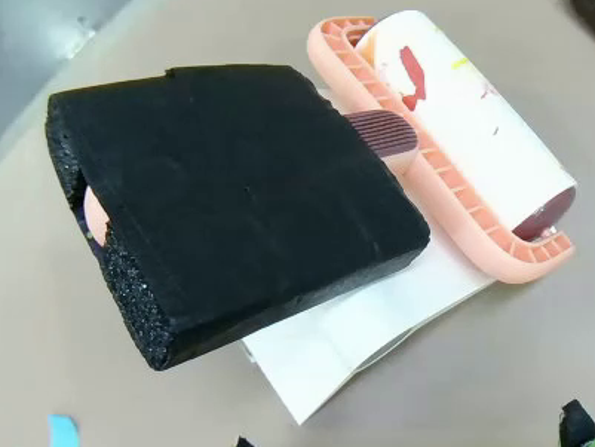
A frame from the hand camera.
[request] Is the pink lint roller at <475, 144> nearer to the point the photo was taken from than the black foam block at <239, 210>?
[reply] No
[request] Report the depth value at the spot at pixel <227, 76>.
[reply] Depth: 15.5 cm.
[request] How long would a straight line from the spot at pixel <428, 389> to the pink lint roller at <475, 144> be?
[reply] The distance is about 11.0 cm.
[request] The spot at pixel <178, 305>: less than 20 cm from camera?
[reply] Yes
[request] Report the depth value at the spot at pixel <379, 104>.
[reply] 19.5 cm from the camera.
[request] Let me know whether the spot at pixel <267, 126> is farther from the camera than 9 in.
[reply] No
